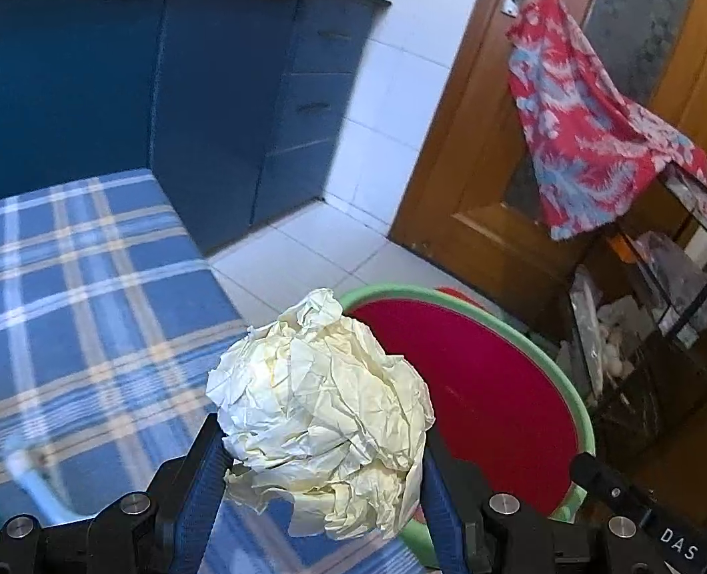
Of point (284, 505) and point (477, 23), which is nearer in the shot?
point (284, 505)

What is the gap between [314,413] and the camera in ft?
0.31

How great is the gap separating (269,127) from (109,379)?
3.132 feet

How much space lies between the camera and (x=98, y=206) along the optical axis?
30.9 cm

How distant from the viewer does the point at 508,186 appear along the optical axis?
1160mm

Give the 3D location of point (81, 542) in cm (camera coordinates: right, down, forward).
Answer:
(-5.5, 5.1, 5.8)

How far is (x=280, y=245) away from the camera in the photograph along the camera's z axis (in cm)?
127.4

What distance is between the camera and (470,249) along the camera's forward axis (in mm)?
1320

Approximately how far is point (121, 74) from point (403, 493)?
745 millimetres

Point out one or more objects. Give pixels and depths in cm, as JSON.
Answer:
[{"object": "blue plaid tablecloth", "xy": [79, 287], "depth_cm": 23.6}, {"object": "blue scoop", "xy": [33, 481], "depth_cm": 12.6}]

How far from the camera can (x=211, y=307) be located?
0.26 meters

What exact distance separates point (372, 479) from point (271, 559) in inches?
4.12

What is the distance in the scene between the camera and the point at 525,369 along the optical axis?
0.37 m

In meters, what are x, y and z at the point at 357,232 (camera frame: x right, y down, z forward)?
(0.014, -0.194, 1.454)

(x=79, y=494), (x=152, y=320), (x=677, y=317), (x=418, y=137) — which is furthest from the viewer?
(x=418, y=137)

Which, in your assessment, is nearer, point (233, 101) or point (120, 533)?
point (120, 533)

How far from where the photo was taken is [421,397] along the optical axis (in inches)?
4.34

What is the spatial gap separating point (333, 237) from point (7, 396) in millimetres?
1251
